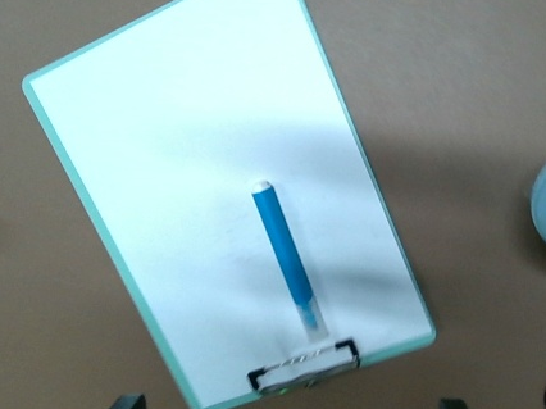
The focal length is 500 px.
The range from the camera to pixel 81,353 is 0.45m.
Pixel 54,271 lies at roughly 0.44m from the camera.
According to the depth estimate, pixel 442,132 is 0.35m from the camera.
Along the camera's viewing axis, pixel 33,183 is 0.42m out.
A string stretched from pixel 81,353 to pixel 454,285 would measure 0.33m.
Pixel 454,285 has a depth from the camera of 0.37m.
